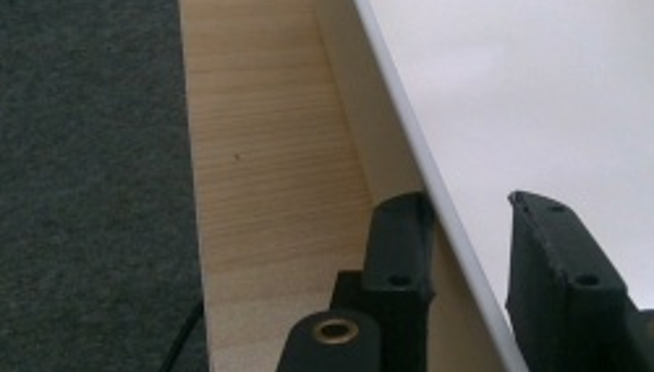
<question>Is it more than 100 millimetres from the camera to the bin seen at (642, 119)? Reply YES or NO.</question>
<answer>YES</answer>
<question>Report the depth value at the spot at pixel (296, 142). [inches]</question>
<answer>roughly 8.5 inches</answer>
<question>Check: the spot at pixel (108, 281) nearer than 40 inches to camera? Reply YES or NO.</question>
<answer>YES</answer>
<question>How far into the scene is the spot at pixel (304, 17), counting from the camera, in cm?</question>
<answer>roughly 25.3 centimetres</answer>
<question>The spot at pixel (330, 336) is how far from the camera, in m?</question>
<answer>roughly 0.069 metres</answer>
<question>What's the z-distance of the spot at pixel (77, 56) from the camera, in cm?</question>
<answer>roughly 108.4 centimetres</answer>
